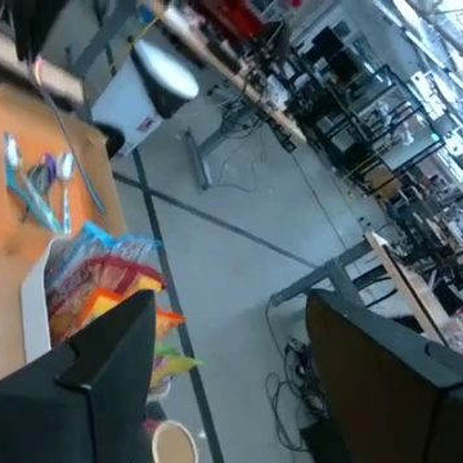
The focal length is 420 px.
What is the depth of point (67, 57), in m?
2.769
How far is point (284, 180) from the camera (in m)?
5.022
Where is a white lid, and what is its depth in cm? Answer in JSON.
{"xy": [171, 75], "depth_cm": 227.7}
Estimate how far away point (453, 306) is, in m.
2.726
